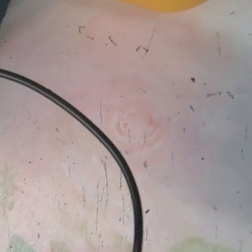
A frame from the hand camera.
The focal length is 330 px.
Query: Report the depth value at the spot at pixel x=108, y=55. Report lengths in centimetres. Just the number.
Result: 25.9
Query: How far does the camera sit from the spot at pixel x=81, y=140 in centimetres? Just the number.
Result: 24.5
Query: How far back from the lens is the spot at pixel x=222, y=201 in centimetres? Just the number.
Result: 21.9
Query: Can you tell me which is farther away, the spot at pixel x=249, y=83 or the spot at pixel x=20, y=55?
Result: spot at pixel x=20, y=55
